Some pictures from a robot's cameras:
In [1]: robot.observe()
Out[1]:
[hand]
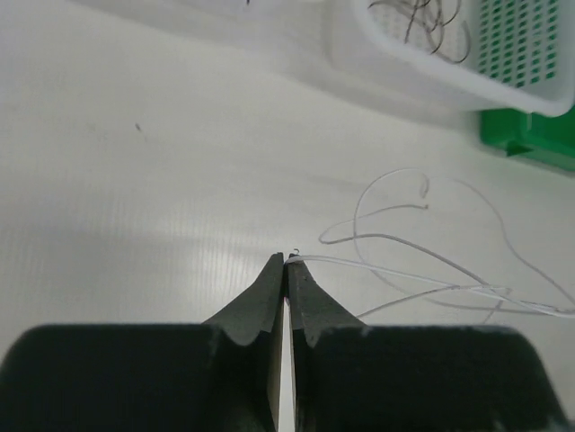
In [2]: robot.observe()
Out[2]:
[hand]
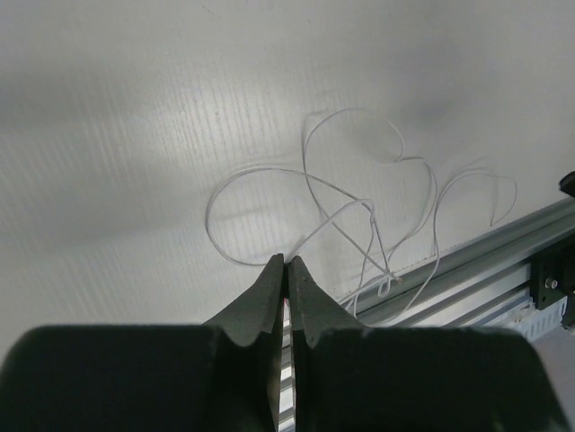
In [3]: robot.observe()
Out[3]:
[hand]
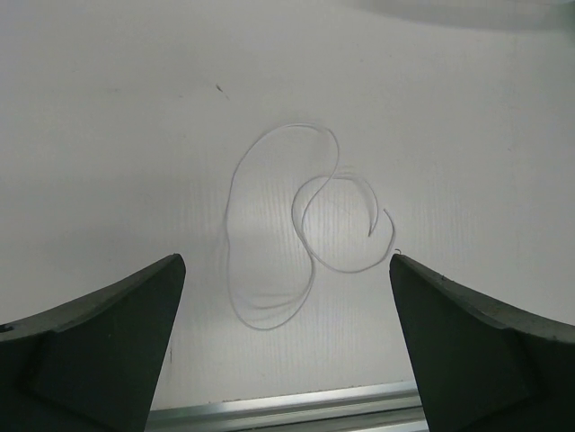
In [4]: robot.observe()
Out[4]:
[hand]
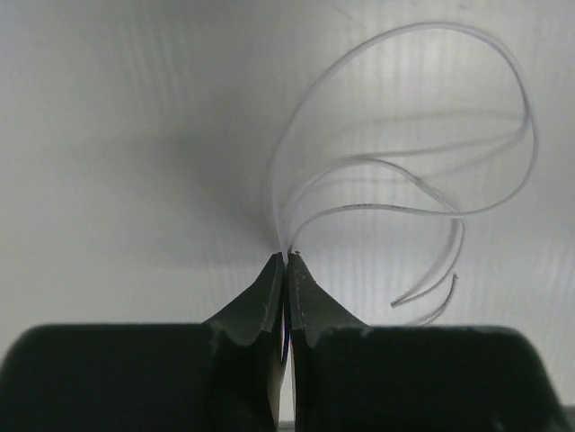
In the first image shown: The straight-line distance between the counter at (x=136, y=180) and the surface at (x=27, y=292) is 10.8 cm.
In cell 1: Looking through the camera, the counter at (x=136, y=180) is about 27.7 cm away.
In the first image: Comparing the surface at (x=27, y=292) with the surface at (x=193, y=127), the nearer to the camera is the surface at (x=27, y=292).
